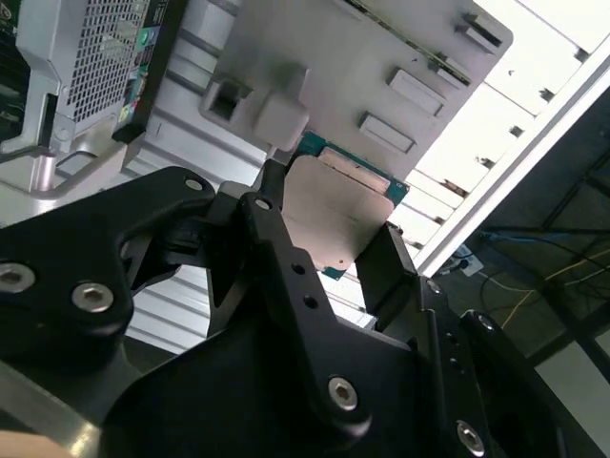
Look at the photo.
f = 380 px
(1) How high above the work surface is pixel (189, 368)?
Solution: roughly 0.330 m
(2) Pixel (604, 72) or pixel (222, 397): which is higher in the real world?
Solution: pixel (222, 397)
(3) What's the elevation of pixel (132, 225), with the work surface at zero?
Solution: roughly 0.302 m
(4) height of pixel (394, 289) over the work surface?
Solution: roughly 0.270 m
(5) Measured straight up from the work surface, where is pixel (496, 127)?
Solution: roughly 0.000 m
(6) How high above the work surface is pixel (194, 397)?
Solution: roughly 0.335 m
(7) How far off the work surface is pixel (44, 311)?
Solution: roughly 0.331 m
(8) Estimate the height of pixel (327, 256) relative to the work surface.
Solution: roughly 0.242 m
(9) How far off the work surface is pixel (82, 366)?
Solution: roughly 0.333 m
